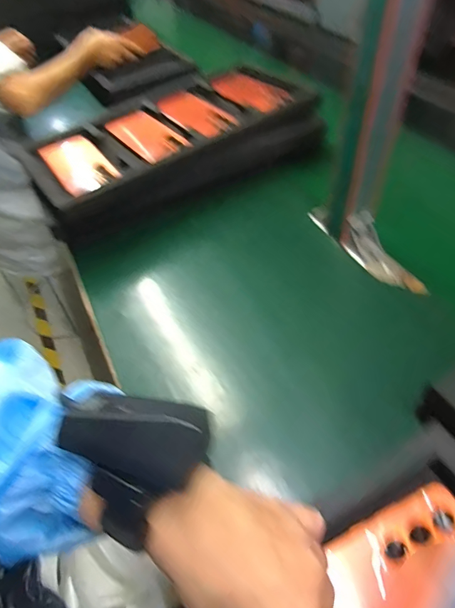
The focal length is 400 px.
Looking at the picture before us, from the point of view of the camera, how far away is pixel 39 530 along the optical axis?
7.96 inches

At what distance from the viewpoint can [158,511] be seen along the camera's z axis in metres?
0.190

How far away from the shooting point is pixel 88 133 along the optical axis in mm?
675

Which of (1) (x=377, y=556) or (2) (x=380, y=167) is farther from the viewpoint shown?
(2) (x=380, y=167)

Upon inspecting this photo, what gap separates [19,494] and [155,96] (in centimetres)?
72.9

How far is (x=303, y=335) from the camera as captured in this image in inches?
39.28

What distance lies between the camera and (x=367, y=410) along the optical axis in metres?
0.954

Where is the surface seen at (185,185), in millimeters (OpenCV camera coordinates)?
(-68, -192, 643)

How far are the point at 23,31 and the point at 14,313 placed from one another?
36.80 inches

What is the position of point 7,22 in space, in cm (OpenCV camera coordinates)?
(-59.9, -76.5, 107.8)

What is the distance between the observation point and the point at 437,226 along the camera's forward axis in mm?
1001

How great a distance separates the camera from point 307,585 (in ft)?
0.646

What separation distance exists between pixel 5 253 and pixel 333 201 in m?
0.978

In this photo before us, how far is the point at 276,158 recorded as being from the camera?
67.6 centimetres

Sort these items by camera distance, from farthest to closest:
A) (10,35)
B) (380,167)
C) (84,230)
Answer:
(10,35) → (84,230) → (380,167)

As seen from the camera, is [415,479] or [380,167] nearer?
[415,479]

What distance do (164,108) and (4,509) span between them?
68.8 cm

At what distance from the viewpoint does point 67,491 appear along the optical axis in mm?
204

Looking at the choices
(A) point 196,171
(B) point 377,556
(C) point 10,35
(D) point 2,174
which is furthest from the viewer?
(C) point 10,35

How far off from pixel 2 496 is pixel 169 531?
0.083 meters

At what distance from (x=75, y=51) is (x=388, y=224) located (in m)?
0.856

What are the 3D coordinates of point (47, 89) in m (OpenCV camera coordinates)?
(-0.376, -0.447, 0.827)

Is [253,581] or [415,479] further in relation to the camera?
[415,479]
